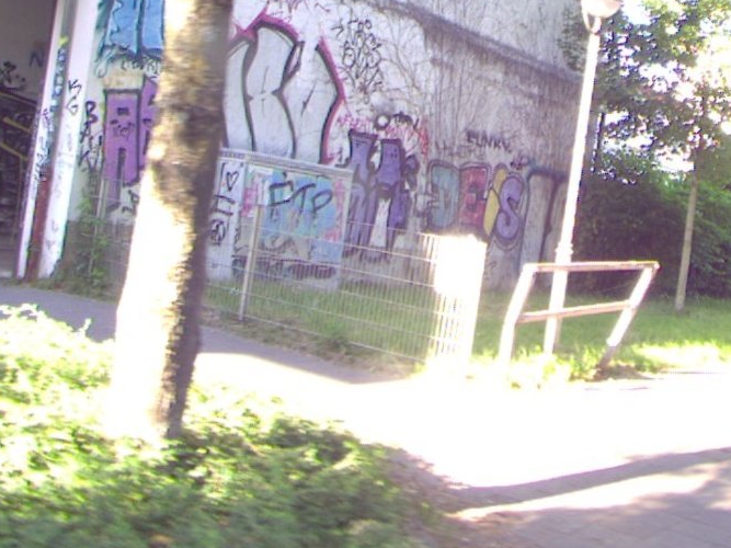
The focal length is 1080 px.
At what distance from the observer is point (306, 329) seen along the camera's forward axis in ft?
33.4

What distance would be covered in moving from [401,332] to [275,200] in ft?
11.0

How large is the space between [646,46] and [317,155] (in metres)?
7.02

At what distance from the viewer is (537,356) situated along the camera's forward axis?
9.92 m

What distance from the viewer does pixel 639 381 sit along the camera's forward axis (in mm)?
10538

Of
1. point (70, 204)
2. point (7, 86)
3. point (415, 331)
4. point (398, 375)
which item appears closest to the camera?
point (398, 375)

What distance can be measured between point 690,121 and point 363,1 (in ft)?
19.9

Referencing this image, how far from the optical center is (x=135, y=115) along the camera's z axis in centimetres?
1212

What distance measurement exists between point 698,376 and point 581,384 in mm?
2391

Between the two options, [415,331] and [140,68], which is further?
[140,68]

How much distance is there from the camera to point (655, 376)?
11.1 meters

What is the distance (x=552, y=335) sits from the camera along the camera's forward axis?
12.0 m

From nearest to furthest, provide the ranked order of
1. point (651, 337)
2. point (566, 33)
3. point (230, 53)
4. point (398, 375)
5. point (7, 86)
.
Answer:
1. point (230, 53)
2. point (398, 375)
3. point (651, 337)
4. point (7, 86)
5. point (566, 33)

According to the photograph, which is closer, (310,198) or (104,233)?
(104,233)

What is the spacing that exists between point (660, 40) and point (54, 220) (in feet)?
32.0

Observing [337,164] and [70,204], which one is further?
[337,164]

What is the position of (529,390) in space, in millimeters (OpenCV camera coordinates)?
(1365, 919, 8880)

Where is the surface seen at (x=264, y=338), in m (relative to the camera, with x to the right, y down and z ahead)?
(-0.89, 0.55, 9.97)

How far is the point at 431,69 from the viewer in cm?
1623

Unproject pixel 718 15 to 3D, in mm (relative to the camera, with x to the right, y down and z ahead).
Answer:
(5850, -4108, 17178)

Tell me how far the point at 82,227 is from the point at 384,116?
17.2 ft

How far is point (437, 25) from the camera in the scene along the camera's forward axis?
16.2 meters

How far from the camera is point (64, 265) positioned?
11718 mm
